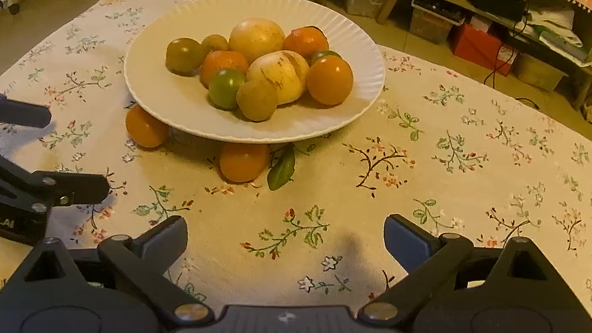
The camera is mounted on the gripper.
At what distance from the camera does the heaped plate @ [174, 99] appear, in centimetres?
Roughly 21.5 centimetres.
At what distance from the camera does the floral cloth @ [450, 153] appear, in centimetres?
Roughly 23.7 centimetres.
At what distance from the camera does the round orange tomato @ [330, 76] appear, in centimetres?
Roughly 21.0 centimetres.
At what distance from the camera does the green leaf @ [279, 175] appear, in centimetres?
Roughly 21.2 centimetres.
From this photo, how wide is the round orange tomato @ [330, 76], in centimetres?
Somewhere near 3.2 centimetres.
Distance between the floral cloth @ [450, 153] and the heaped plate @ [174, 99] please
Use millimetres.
Around 217 millimetres.
